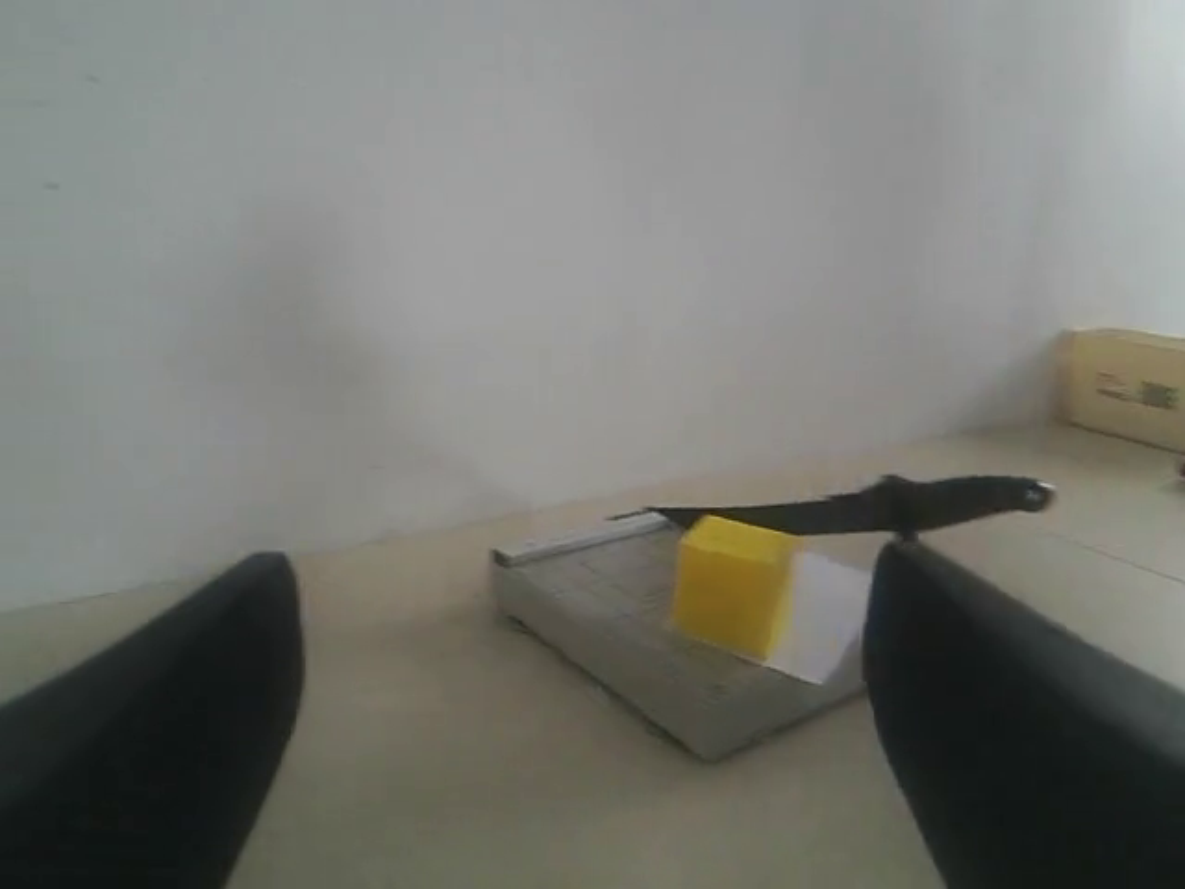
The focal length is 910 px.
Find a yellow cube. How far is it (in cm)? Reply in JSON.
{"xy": [734, 578], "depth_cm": 55.0}
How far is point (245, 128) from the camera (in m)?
0.632
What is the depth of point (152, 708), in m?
0.081
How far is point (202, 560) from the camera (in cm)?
69.7
